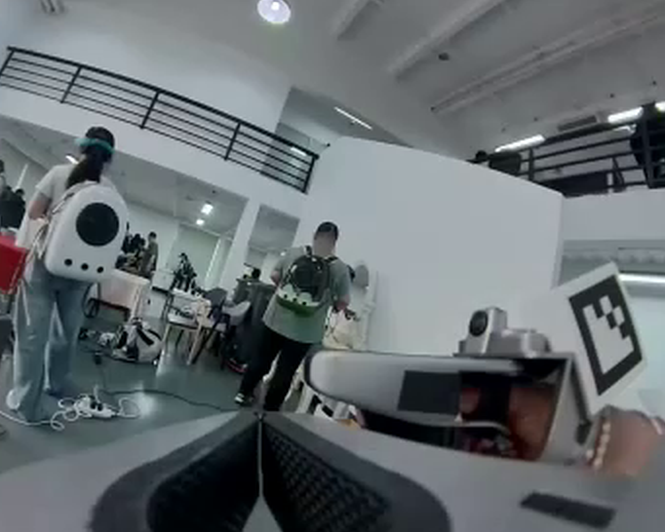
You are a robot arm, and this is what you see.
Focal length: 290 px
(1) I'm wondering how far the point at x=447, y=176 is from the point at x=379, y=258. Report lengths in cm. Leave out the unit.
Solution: 102.2
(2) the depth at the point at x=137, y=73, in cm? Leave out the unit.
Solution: 385.8
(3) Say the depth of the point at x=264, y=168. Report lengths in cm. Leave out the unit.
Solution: 518.6
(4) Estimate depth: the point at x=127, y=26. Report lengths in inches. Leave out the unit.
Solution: 144.9
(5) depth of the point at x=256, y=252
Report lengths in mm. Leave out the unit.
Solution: 7592
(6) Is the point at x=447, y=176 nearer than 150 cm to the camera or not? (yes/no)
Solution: no
